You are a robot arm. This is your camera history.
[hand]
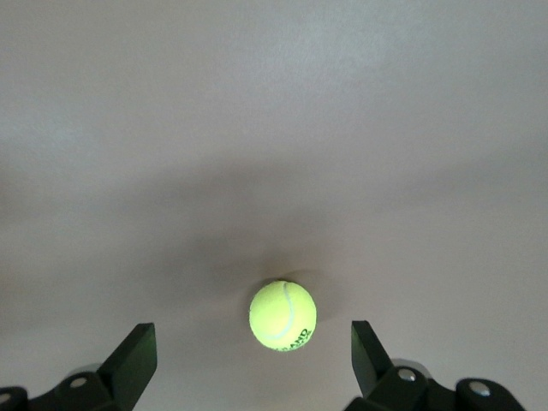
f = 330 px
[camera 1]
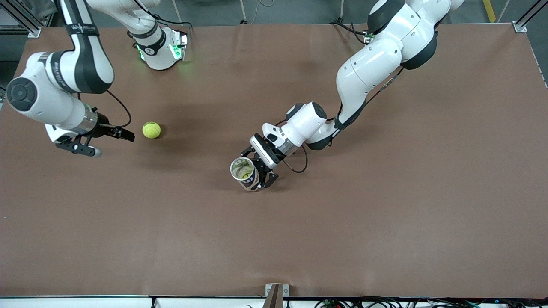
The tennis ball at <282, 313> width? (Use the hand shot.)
6.4 centimeters.

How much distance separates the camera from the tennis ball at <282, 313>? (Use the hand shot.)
30.5 centimeters.

